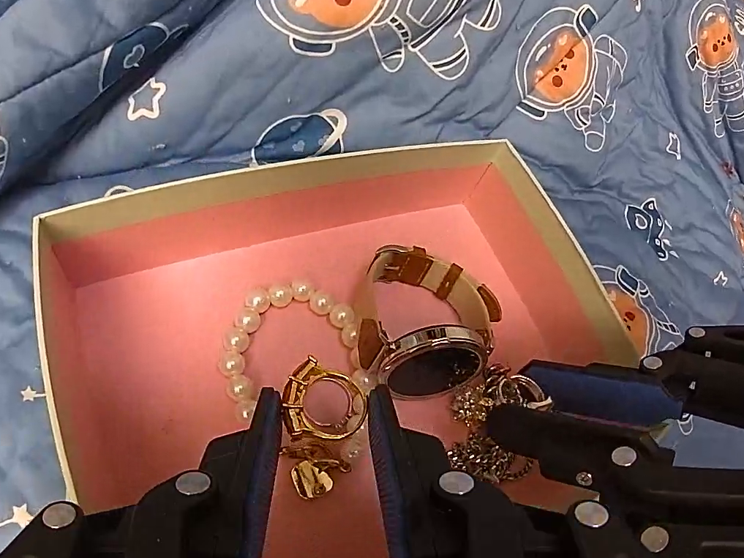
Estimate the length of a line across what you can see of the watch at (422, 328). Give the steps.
Actual size ≈ 5.4 cm
Endpoints: (355, 297), (488, 359)
Size in pixels = √((488 - 355)² + (359 - 297)²) = 147 px
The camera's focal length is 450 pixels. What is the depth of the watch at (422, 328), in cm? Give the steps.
Depth = focal length · actual size / size in pixels = 450 · 5.4 / 147 = 16.5 cm
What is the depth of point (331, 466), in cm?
14.9
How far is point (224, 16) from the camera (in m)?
0.177
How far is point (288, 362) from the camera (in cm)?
16.8
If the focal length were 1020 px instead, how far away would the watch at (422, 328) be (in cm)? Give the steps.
Depth = focal length · actual size / size in pixels = 1020 · 5.4 / 147 = 37.5 cm
